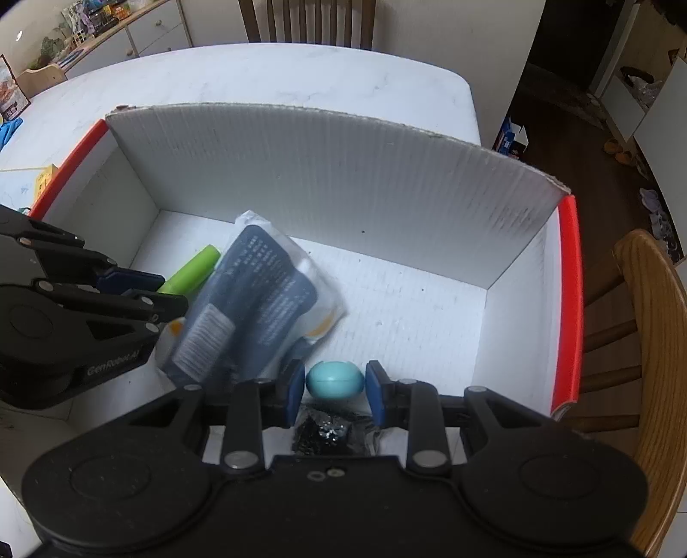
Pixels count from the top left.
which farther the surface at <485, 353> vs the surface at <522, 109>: the surface at <522, 109>
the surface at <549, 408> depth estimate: 9 centimetres
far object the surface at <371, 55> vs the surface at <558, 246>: the surface at <371, 55>
